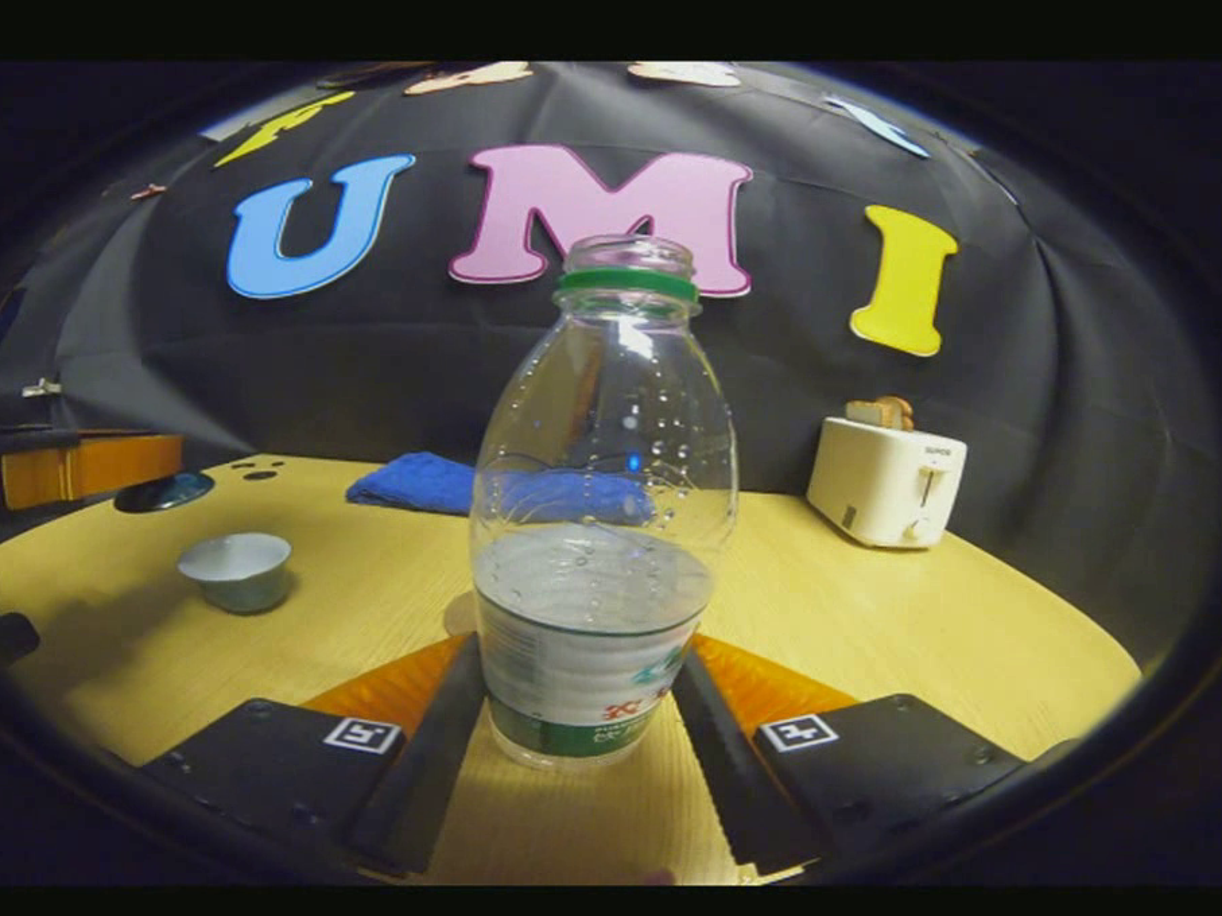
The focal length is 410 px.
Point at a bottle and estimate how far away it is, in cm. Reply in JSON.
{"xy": [601, 526], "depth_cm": 8.8}
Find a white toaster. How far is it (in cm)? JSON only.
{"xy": [888, 472], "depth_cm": 38.8}
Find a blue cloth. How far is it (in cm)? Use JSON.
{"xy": [558, 496], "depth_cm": 8.8}
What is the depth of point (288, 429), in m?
0.563
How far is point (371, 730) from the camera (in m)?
0.067
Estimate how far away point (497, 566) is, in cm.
9.6
